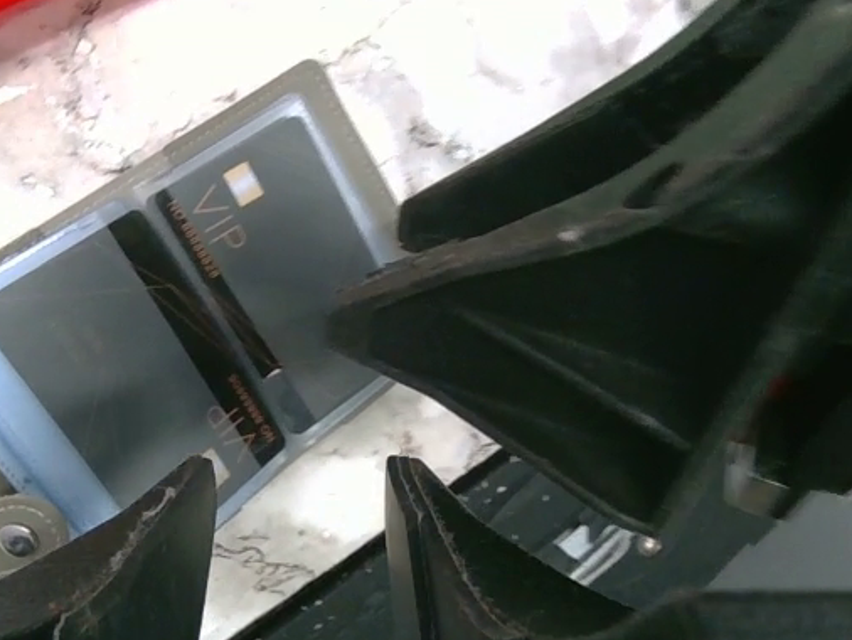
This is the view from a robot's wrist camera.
so is the black VIP credit card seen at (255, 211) more than 200 millimeters from the fingertips in a straight line or what?
no
Moving 100 millimeters along the pointing direction, do the gripper's fingertips undershoot the card holder seen at (314, 388)?
no
If someone slid the black VIP credit card over to the card holder seen at (314, 388), would it travel up or down in the frame?
down
